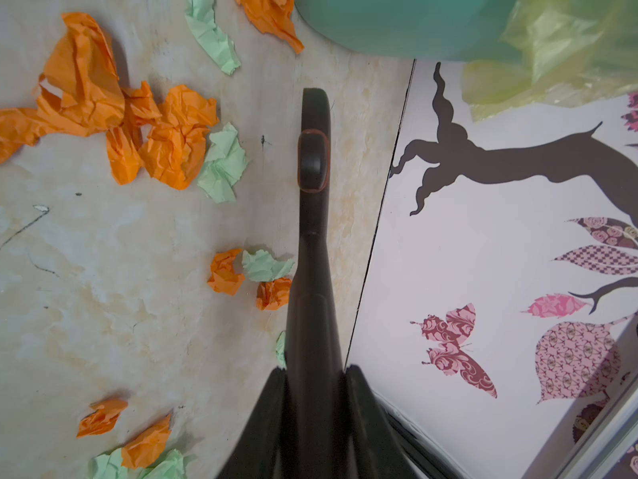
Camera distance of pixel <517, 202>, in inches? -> 17.1 in
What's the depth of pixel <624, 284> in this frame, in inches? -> 14.7 in
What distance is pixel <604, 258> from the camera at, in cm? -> 38.1 cm
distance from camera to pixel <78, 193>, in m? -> 0.185 m
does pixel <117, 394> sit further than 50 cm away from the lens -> no
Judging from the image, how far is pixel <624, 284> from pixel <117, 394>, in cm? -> 62.8 cm
